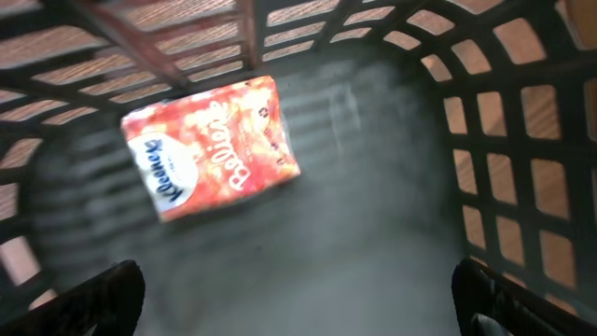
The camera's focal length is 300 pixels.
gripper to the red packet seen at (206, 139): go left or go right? left
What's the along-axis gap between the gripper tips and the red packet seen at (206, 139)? about 2.4 in
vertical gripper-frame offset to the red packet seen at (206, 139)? up: 0.9 in
